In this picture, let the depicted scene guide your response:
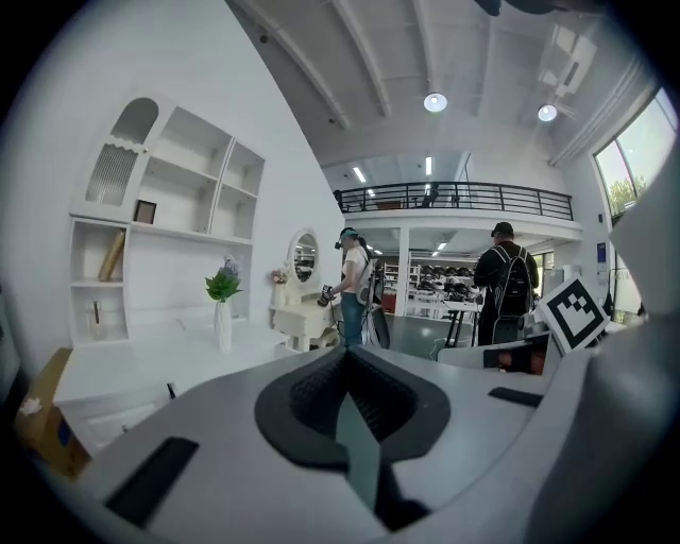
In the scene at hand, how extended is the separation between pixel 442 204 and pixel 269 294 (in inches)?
193.30

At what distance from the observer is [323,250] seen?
2247 mm

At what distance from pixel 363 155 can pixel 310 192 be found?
3.72 m

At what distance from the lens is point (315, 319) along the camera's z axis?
52.55 inches

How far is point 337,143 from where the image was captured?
14.362ft

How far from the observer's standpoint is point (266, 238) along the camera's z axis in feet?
4.33

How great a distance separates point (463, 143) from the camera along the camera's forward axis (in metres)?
3.34

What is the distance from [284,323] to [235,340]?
2.262ft

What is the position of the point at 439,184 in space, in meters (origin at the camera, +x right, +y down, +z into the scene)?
(2.866, -2.535, 3.960)

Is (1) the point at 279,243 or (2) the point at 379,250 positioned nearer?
(1) the point at 279,243

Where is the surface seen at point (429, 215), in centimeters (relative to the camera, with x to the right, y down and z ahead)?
(232.1, -146.0, 380.3)

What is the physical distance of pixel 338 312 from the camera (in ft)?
5.80

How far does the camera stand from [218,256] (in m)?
0.94

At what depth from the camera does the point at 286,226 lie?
1.54 m

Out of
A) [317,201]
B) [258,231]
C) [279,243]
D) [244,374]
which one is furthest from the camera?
[317,201]

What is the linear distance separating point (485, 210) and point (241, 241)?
16.546 feet

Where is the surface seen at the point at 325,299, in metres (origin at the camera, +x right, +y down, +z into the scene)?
(-0.160, 0.285, 1.557)

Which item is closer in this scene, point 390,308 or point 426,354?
point 426,354

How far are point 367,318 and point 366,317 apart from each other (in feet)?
0.05

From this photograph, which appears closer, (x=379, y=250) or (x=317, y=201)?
(x=317, y=201)

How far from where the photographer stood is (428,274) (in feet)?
13.28

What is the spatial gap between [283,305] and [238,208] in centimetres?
90.2

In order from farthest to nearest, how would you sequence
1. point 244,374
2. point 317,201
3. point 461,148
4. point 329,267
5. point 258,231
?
point 461,148 → point 329,267 → point 317,201 → point 258,231 → point 244,374
